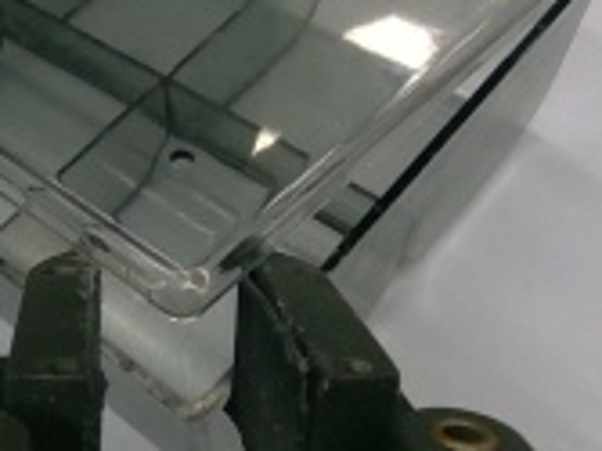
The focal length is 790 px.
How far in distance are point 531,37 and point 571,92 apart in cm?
6.1

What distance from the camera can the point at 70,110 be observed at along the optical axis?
198 millimetres

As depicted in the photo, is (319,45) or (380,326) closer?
(380,326)

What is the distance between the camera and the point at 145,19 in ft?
0.723

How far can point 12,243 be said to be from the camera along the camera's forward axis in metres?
0.173

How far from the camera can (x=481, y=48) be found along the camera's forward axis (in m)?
0.148

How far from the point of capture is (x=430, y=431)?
0.074m

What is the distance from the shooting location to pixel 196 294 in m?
0.099

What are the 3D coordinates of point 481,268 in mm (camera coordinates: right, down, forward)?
(37, 10, 179)

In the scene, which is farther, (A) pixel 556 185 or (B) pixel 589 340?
(A) pixel 556 185

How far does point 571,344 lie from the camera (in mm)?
170

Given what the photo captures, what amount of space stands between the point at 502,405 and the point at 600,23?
0.112 meters

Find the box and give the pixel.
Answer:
(138, 37)

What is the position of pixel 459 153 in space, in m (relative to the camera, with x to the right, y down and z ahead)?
(0.027, -0.013, 0.152)

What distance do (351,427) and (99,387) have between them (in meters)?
0.024

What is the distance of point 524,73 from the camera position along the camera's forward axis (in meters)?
0.162

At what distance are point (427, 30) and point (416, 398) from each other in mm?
95

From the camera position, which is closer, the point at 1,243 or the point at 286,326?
the point at 286,326
